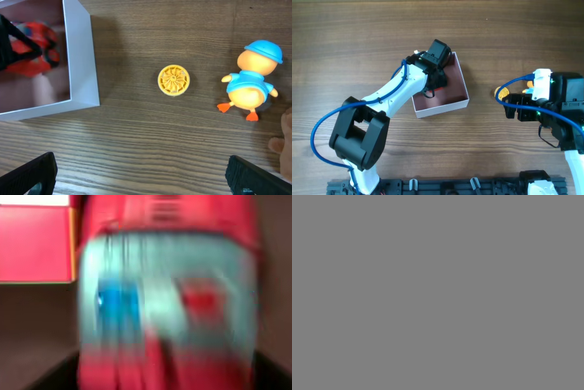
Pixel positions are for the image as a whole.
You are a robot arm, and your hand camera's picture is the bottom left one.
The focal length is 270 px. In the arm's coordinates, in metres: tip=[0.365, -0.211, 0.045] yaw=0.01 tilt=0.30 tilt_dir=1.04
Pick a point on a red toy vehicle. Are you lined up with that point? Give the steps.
Red toy vehicle: at (167, 284)
Going straight down, the gripper lands at: (154, 310)
Gap right in the picture ~ -0.004 m
Gap up in the picture ~ 0.035 m
Picture right, in the arm's axes = (cos(yaw), sin(yaw)) = (cos(0.01), sin(0.01)) = (1.000, 0.010)
Picture up, in the arm's axes = (-sin(yaw), cos(yaw)) = (-0.010, 1.000)
Move = gap right * picture right + gap up * picture up = -0.004 * (1.000, 0.010) + 0.035 * (-0.010, 1.000) = (-0.004, 0.035) m
Target = tip + move = (0.365, -0.211) + (-0.004, 0.035) = (0.361, -0.176) m
Distance to move = sqrt((-0.004)**2 + 0.035**2) = 0.035 m
Lined up (within 0.02 m)? 0.035 >= 0.02, so no
